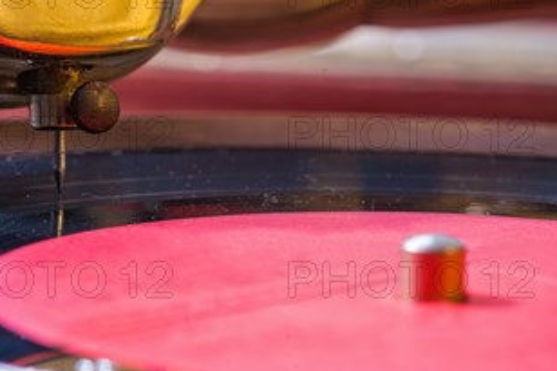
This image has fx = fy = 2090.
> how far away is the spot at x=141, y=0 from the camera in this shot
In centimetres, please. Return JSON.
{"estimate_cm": 20.0}
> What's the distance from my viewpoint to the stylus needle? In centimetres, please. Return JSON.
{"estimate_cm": 21.0}
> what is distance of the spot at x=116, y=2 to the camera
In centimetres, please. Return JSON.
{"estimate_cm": 19.8}
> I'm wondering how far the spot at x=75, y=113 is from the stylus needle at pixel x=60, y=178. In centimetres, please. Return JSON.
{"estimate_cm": 1.6}
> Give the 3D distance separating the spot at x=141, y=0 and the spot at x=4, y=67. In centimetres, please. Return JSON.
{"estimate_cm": 1.5}
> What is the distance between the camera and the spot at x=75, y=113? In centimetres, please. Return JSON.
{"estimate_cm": 19.7}
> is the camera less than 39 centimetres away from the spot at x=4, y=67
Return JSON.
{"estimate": true}
